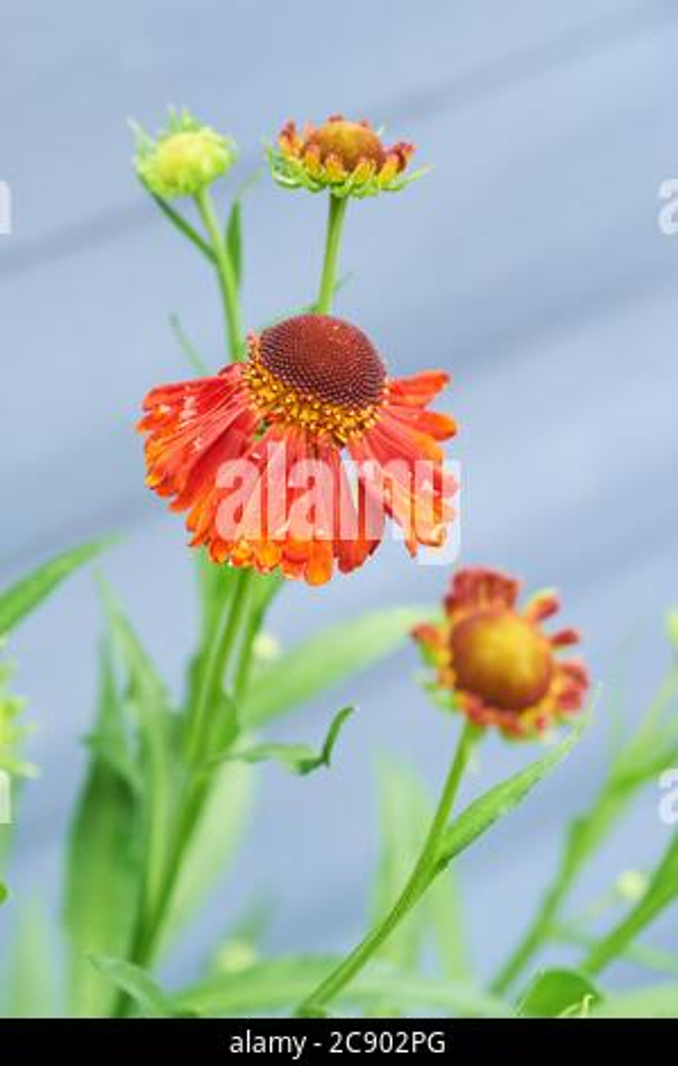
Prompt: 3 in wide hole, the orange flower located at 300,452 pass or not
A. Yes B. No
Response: A.

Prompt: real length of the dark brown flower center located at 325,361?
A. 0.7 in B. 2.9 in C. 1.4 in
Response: A.

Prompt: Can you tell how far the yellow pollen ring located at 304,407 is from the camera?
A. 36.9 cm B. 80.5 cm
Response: A.

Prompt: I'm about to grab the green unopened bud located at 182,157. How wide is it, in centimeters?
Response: 1.6 cm.

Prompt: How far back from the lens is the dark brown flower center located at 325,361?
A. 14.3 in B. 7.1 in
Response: A.

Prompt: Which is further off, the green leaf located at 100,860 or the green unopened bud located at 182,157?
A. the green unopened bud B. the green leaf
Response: B.

